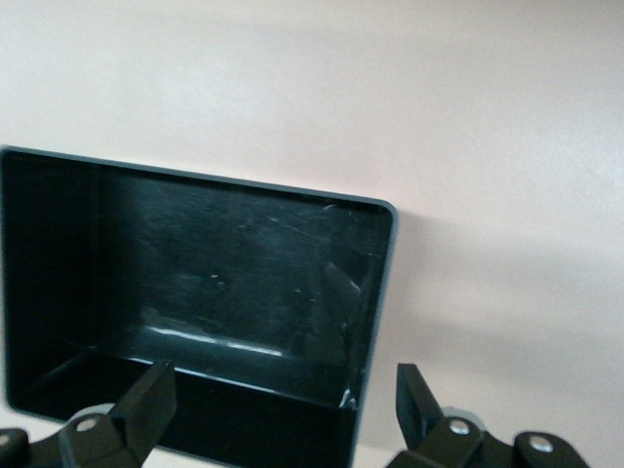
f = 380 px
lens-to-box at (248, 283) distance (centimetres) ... 39
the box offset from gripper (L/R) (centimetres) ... 6 to the left
